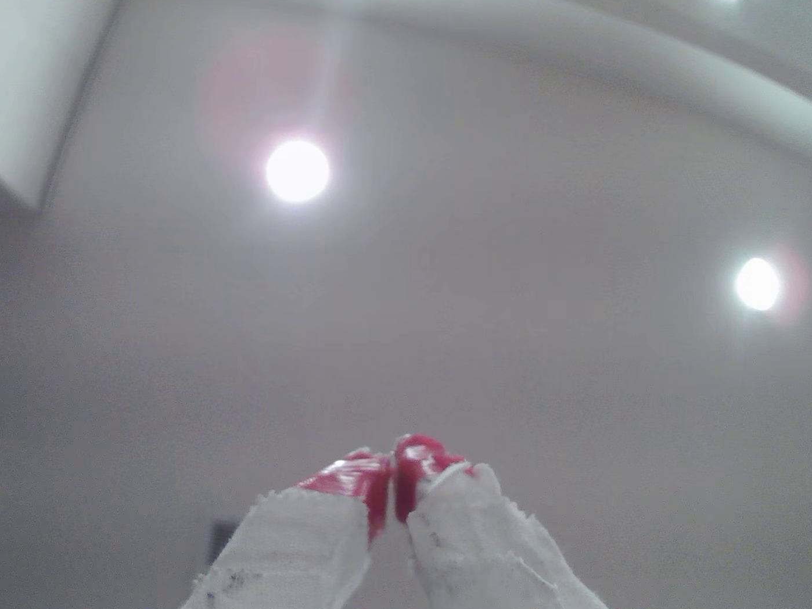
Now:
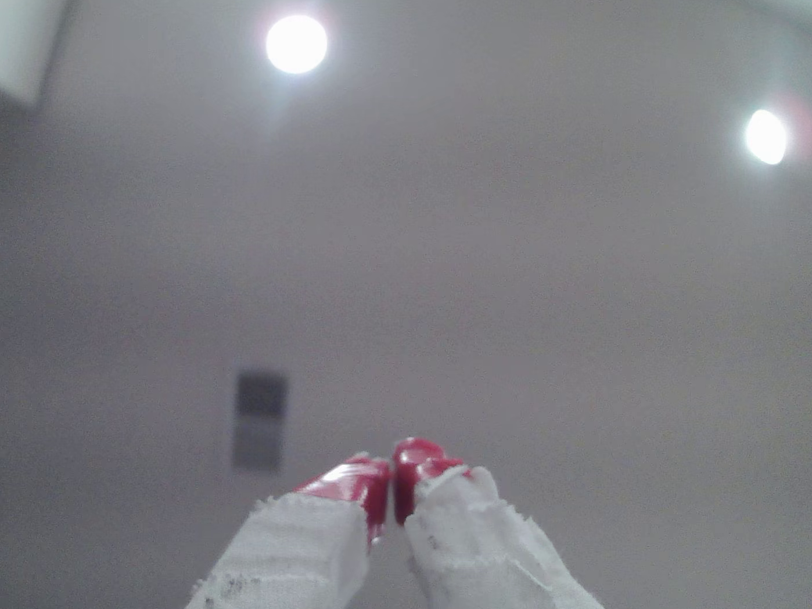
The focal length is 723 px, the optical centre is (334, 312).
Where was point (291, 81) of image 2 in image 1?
[289, 216]
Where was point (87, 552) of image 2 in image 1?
out of view
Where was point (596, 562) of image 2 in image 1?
out of view
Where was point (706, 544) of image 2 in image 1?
out of view
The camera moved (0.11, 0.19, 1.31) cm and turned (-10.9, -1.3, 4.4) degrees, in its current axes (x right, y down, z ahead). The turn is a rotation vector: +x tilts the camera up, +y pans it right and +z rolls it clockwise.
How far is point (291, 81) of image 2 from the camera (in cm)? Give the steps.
In image 1: (289, 216)
Lens distortion: too large to triangulate
Estimated depth: about 94.7 cm
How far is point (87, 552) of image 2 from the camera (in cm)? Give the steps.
In image 1: out of view, so can't triangulate
Estimated depth: about 100.9 cm
